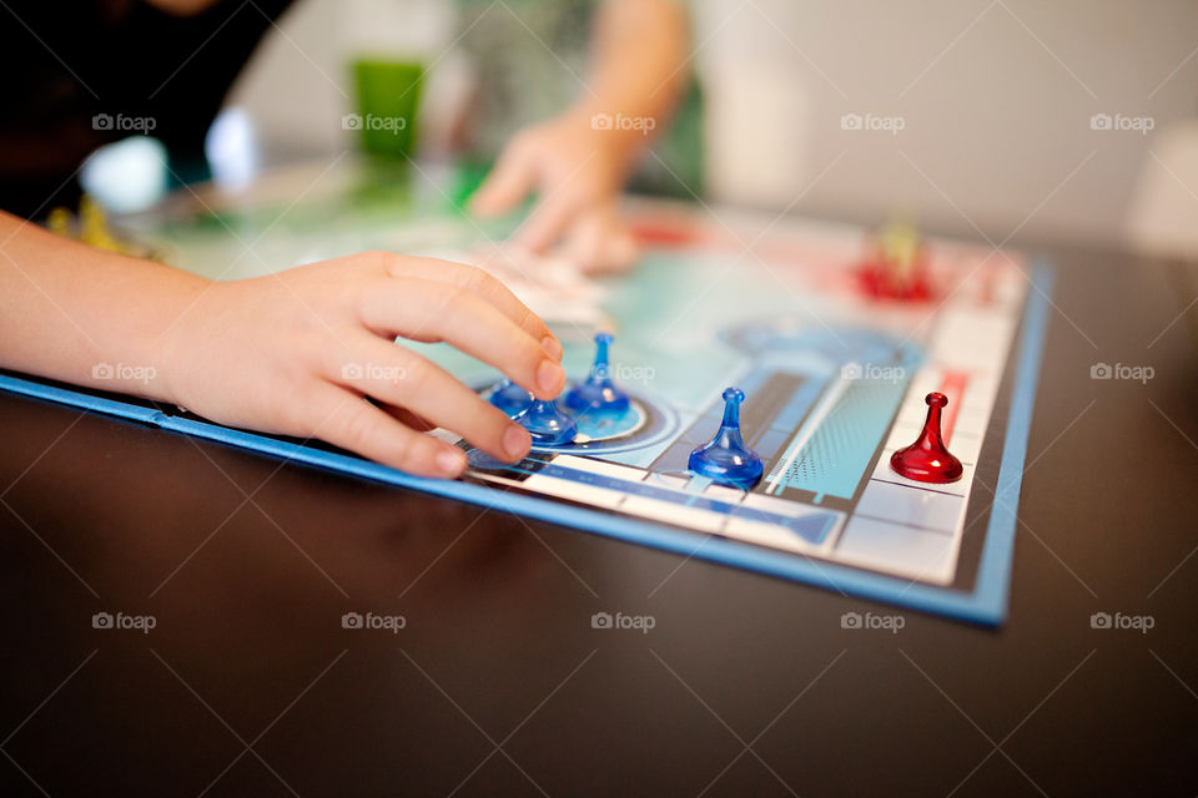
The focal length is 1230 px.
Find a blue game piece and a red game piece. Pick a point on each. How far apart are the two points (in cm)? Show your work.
Blue game piece: pixel (728, 450), depth ≈ 35.6 cm
Red game piece: pixel (929, 450), depth ≈ 36.2 cm
Difference across the image ≈ 6.0 cm
Depth difference = 36.2 - 35.6 = 0.6 cm
Straight-line distance = √(difference across the image² + depth difference²) = √(6.0² + 0.6²) = 6.0 cm
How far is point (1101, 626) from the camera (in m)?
0.310
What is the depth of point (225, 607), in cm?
29.9
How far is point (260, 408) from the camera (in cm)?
36.4
